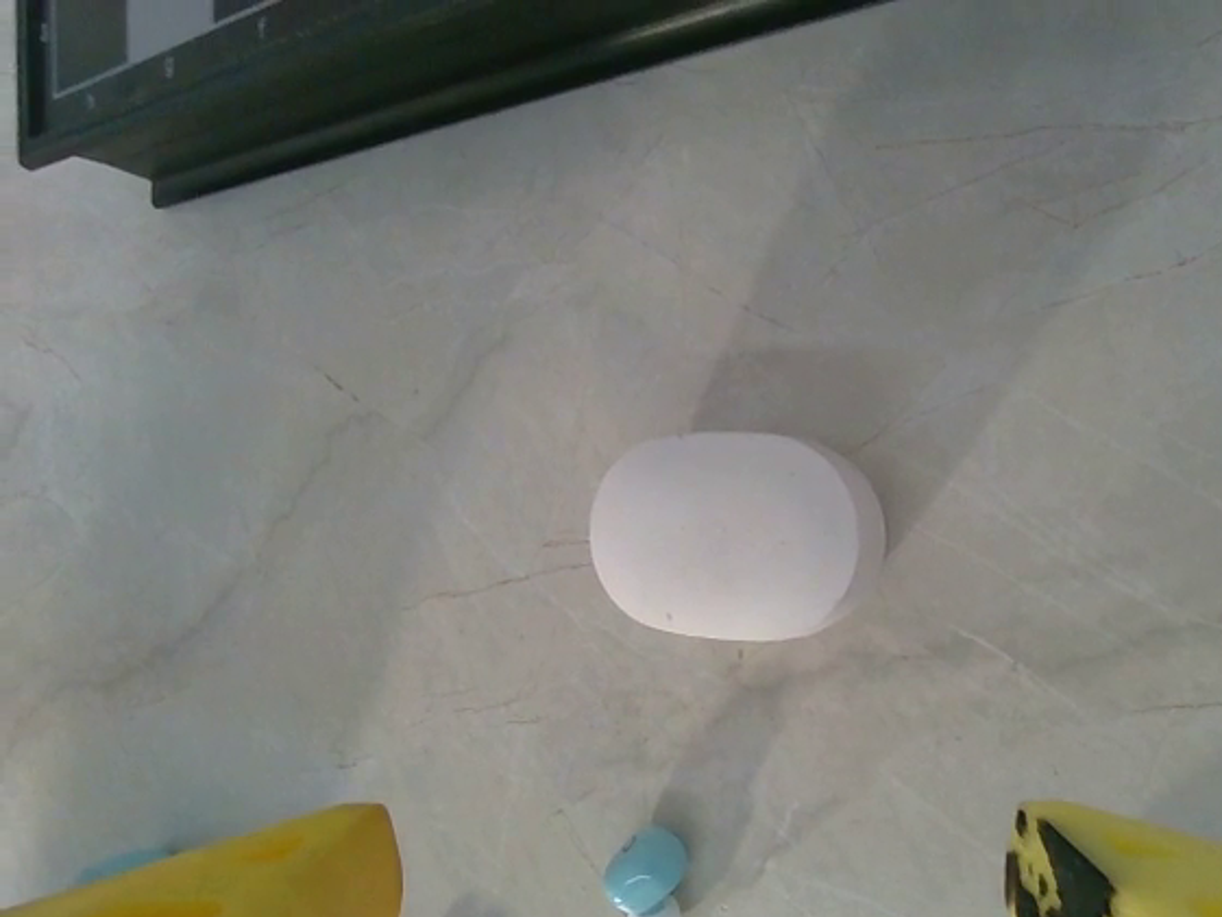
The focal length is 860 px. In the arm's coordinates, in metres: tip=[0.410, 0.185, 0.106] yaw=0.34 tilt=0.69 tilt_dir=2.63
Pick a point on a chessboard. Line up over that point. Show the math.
Chessboard: pixel (438, 75)
Where the gripper would land: (913, 712)
Error right in the picture ≈ -0.109 m
Error up in the picture ≈ 0.154 m
Picture right, in the arm's axes = (cos(yaw), sin(yaw)) = (cos(0.34), sin(0.34)) = (0.943, 0.333)
Picture up, in the arm's axes = (-sin(yaw), cos(yaw)) = (-0.333, 0.943)
Move = error right · picture right + error up · picture up = -0.109 · (0.943, 0.333) + 0.154 · (-0.333, 0.943) = (-0.154, 0.109) m
Goal = tip + move = (0.410, 0.185) + (-0.154, 0.109) = (0.256, 0.294) m
Distance to move = √((-0.154)² + 0.109²) = 0.189 m
Lined up before the move (within 0.02 m)? 0.189 ≥ 0.02, so no
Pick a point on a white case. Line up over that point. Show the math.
White case: pixel (730, 539)
Where the gripper would land: (913, 712)
Error right in the picture ≈ -0.027 m
Error up in the picture ≈ 0.036 m
Picture right, in the arm's axes = (cos(yaw), sin(yaw)) = (cos(0.34), sin(0.34)) = (0.943, 0.333)
Picture up, in the arm's axes = (-sin(yaw), cos(yaw)) = (-0.333, 0.943)
Move = error right · picture right + error up · picture up = -0.027 · (0.943, 0.333) + 0.036 · (-0.333, 0.943) = (-0.037, 0.025) m
Goal = tip + move = (0.410, 0.185) + (-0.037, 0.025) = (0.373, 0.210) m
Distance to move = √((-0.037)² + 0.025²) = 0.045 m
Lined up before the move (within 0.02 m)? 0.045 ≥ 0.02, so no
